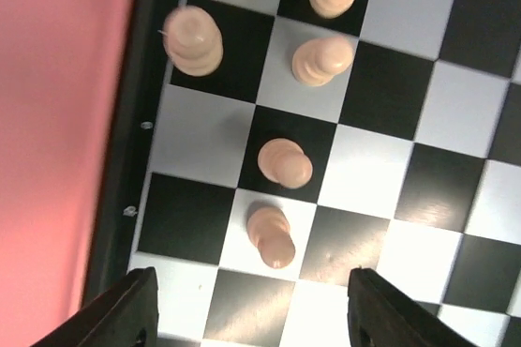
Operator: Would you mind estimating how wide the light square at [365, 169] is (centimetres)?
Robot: 3.1 cm
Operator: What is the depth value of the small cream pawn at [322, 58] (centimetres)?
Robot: 10.7 cm
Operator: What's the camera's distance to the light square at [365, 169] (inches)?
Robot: 5.5 in
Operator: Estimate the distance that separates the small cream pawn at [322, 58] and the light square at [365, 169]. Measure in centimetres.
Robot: 5.2 cm
